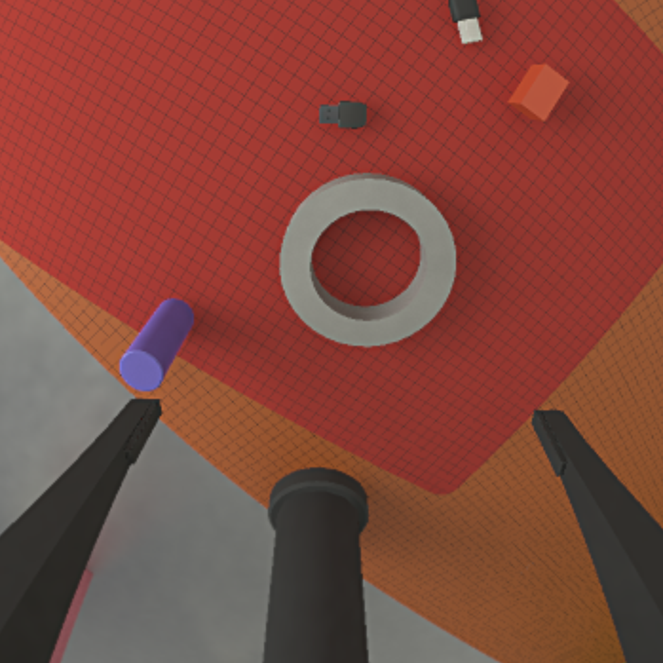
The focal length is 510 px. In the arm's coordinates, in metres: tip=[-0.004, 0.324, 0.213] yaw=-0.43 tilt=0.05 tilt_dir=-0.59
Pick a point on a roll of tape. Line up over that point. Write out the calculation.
Roll of tape: pixel (380, 316)
Going straight down, the gripper lands at: (337, 220)
Error right in the image ≈ 0.031 m
Error up in the image ≈ -0.061 m
Image right, in the arm's axes = (cos(yaw), sin(yaw)) = (cos(-0.43), sin(-0.43)) = (0.909, -0.417)
Image up, in the arm's axes = (-sin(yaw), cos(yaw)) = (0.417, 0.909)
Move = error right × image right + error up × image up = 0.031 × (0.909, -0.417) + (-0.061) × (0.417, 0.909) = (0.003, -0.068) m
Target = tip + move = (-0.004, 0.324) + (0.003, -0.068) = (-0.001, 0.256) m
Distance to move = √(0.003² + (-0.068)²) = 0.068 m
Lined up before moving (within 0.02 m)? 0.068 ≥ 0.02, so no
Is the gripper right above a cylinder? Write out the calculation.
Cylinder: pixel (156, 344)
Going straight down, the gripper lands at: (337, 220)
Error right in the image ≈ -0.110 m
Error up in the image ≈ -0.060 m
Image right, in the arm's axes = (cos(yaw), sin(yaw)) = (cos(-0.43), sin(-0.43)) = (0.909, -0.417)
Image up, in the arm's axes = (-sin(yaw), cos(yaw)) = (0.417, 0.909)
Move = error right × image right + error up × image up = -0.110 × (0.909, -0.417) + (-0.060) × (0.417, 0.909) = (-0.125, -0.009) m
Target = tip + move = (-0.004, 0.324) + (-0.125, -0.009) = (-0.129, 0.315) m
Distance to move = √((-0.125)² + (-0.009)²) = 0.125 m
Lined up (within 0.02 m)? 0.125 ≥ 0.02, so no
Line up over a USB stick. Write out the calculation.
USB stick: pixel (344, 114)
Going straight down, the gripper lands at: (337, 220)
Error right in the image ≈ 0.002 m
Error up in the image ≈ 0.072 m
Image right, in the arm's axes = (cos(yaw), sin(yaw)) = (cos(-0.43), sin(-0.43)) = (0.909, -0.417)
Image up, in the arm's axes = (-sin(yaw), cos(yaw)) = (0.417, 0.909)
Move = error right × image right + error up × image up = 0.002 × (0.909, -0.417) + 0.072 × (0.417, 0.909) = (0.032, 0.065) m
Target = tip + move = (-0.004, 0.324) + (0.032, 0.065) = (0.028, 0.389) m
Distance to move = √(0.032² + 0.065²) = 0.072 m
Lined up before moving (within 0.02 m)? 0.072 ≥ 0.02, so no
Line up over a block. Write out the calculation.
Block: pixel (538, 92)
Going straight down, the gripper lands at: (337, 220)
Error right in the image ≈ 0.122 m
Error up in the image ≈ 0.096 m
Image right, in the arm's axes = (cos(yaw), sin(yaw)) = (cos(-0.43), sin(-0.43)) = (0.909, -0.417)
Image up, in the arm's axes = (-sin(yaw), cos(yaw)) = (0.417, 0.909)
Move = error right × image right + error up × image up = 0.122 × (0.909, -0.417) + 0.096 × (0.417, 0.909) = (0.151, 0.036) m
Target = tip + move = (-0.004, 0.324) + (0.151, 0.036) = (0.147, 0.360) m
Distance to move = √(0.151² + 0.036²) = 0.155 m
Lined up before moving (within 0.02 m)? 0.155 ≥ 0.02, so no
